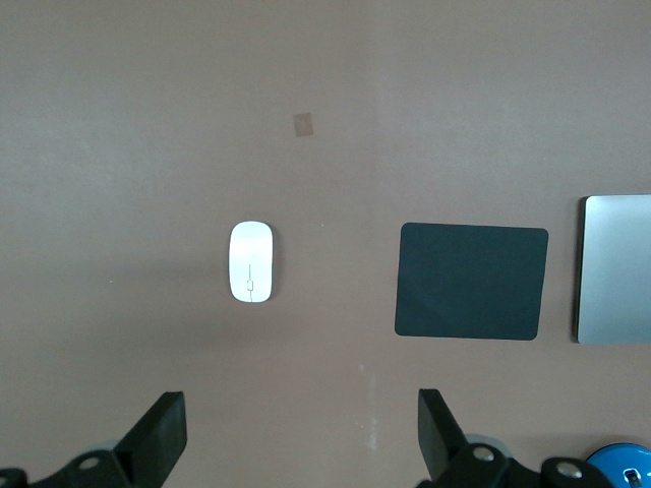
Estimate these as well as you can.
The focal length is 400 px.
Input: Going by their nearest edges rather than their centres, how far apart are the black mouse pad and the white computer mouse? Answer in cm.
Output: 17.5cm
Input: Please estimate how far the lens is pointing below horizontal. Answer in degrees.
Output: 83°
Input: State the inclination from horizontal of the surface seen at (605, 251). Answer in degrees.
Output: 1°
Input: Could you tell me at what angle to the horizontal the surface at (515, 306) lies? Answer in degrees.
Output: 0°
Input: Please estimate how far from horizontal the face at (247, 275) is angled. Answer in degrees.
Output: 3°
